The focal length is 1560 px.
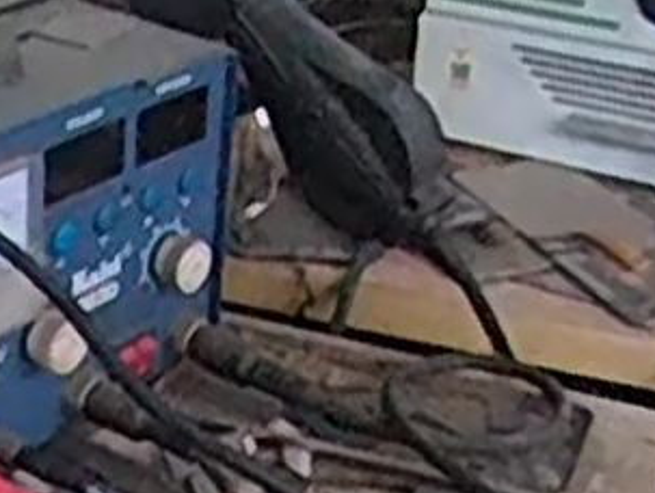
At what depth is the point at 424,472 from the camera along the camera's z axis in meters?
0.547

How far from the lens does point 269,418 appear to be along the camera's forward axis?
57.7 centimetres

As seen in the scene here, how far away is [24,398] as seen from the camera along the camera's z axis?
0.527 metres

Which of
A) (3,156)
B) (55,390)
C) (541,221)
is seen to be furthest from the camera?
(541,221)

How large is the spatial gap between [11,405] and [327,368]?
149 millimetres

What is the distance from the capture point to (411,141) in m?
0.572

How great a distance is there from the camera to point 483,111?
0.858 m

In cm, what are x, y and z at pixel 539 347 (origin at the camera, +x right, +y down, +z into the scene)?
(9.3, 4.4, 70.5)

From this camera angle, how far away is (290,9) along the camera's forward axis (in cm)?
59.0

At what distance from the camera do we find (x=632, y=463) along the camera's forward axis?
59.2cm

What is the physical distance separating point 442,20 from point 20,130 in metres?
0.401

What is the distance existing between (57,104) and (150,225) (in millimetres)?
68

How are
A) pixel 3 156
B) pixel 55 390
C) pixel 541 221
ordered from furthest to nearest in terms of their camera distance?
pixel 541 221
pixel 55 390
pixel 3 156

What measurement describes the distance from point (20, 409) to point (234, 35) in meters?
0.169

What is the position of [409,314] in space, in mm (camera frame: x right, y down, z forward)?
(37, 31, 724)

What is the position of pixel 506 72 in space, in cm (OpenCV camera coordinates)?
(9.4, -9.3, 84.2)

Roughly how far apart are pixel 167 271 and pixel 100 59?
8.3 cm

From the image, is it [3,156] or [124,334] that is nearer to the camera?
[3,156]

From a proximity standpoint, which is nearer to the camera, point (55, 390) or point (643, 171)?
point (55, 390)

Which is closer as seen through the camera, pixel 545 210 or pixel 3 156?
pixel 3 156

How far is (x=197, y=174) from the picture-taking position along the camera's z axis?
57.7 cm

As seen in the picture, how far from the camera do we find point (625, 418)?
0.605 m

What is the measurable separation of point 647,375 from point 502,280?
7.9 centimetres
